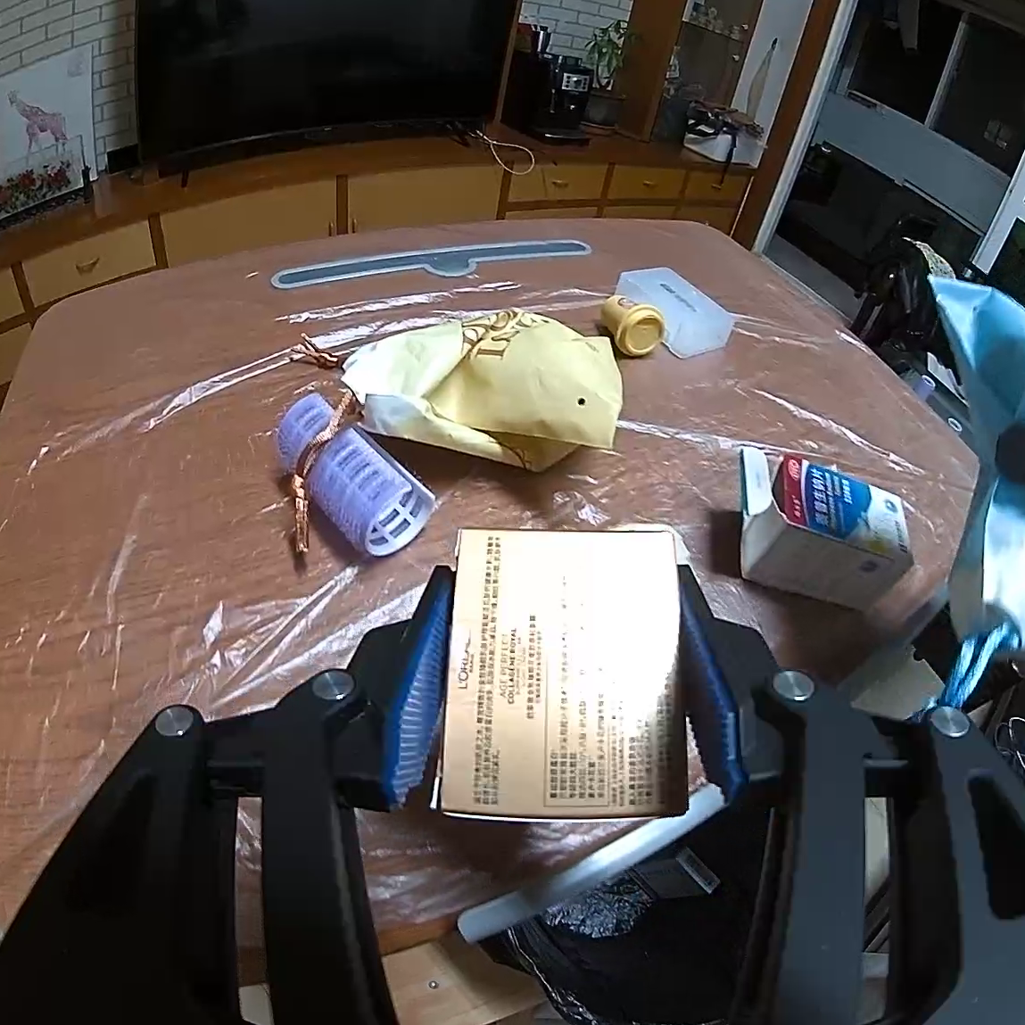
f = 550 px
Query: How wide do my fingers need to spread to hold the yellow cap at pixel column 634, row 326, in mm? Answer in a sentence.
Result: The real-world width of the yellow cap at pixel column 634, row 326 is close to 43 mm.
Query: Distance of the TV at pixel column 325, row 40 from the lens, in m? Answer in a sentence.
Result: Measured from the camera, the TV at pixel column 325, row 40 is 1.178 m away.
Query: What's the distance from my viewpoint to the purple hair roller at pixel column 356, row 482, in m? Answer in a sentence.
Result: Relative to the camera, the purple hair roller at pixel column 356, row 482 sits at a depth of 0.199 m.
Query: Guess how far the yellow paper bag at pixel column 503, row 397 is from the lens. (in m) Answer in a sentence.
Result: The camera sees the yellow paper bag at pixel column 503, row 397 at a depth of 0.237 m.
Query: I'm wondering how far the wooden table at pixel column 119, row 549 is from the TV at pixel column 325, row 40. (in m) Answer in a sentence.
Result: The estimated distance from the wooden table at pixel column 119, row 549 to the TV at pixel column 325, row 40 is 1.690 m.
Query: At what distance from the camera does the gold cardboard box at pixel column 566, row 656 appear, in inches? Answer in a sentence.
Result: The gold cardboard box at pixel column 566, row 656 is at a depth of 3.7 in.
